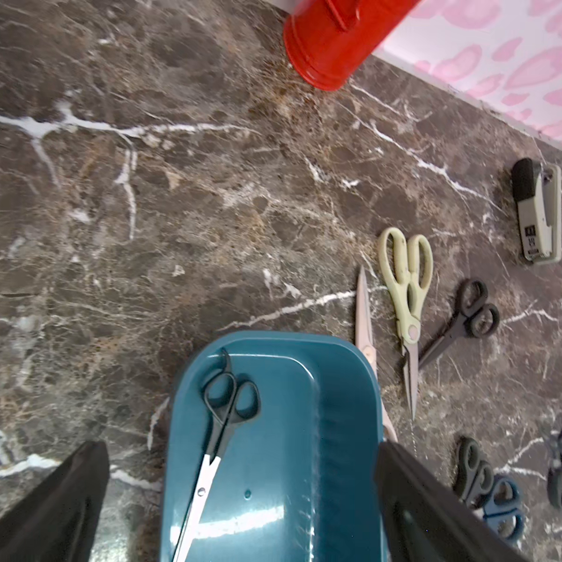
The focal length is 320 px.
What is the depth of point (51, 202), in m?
0.230
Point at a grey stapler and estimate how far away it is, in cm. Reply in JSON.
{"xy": [536, 178], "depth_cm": 47.2}
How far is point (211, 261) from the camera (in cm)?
27.4
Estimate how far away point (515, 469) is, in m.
0.407
